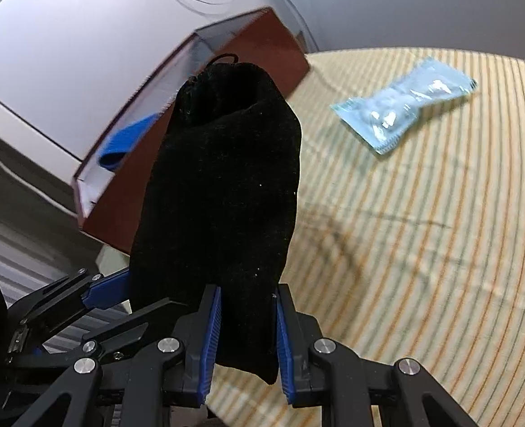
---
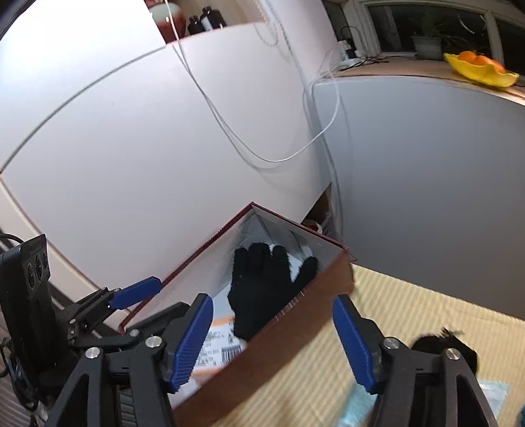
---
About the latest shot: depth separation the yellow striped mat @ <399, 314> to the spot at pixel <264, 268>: 11.2 centimeters.
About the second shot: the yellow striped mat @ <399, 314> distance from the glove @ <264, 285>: 18.8 centimeters.
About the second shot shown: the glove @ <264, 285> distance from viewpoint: 30.0 centimeters.
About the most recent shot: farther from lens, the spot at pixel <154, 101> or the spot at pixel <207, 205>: The spot at pixel <207, 205>.
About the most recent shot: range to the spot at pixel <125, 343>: 10.1 centimeters.
